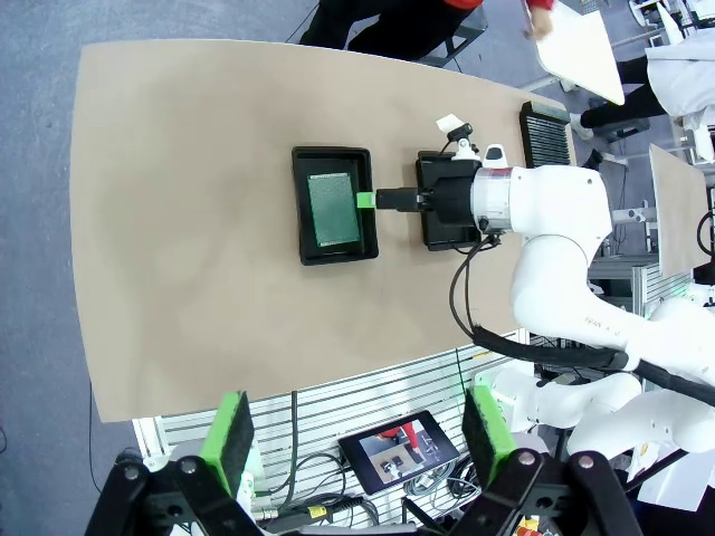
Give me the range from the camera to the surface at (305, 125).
0.645 m

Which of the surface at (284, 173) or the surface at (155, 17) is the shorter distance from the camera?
the surface at (284, 173)

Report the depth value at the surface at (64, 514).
1.106 m

